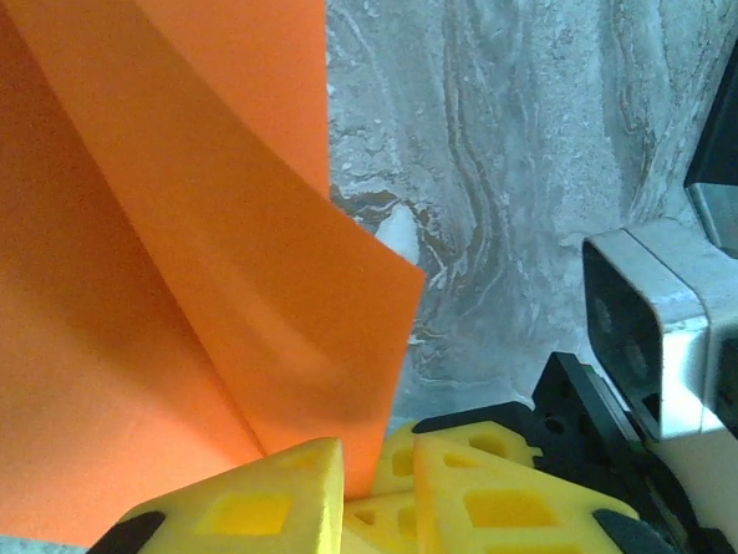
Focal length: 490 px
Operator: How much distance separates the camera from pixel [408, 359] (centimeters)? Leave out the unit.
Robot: 16.5
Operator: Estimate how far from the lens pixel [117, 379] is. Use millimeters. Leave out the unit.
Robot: 97
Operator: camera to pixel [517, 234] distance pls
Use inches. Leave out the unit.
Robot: 7.6
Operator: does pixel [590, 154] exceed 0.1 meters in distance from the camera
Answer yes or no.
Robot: Yes
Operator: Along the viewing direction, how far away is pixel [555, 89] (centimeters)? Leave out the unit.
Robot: 18.7
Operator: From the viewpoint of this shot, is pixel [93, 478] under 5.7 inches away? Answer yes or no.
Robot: Yes
